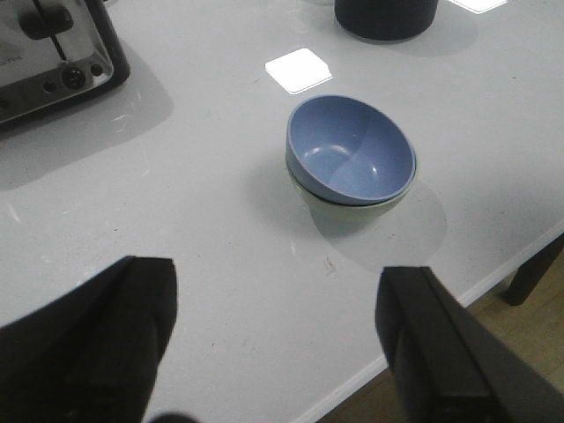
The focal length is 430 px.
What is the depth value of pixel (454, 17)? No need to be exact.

71 centimeters

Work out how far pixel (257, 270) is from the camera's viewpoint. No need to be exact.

42 centimeters

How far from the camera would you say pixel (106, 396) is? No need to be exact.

7 centimeters

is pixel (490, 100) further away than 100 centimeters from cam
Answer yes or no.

no

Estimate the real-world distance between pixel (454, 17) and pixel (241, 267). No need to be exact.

55 centimeters

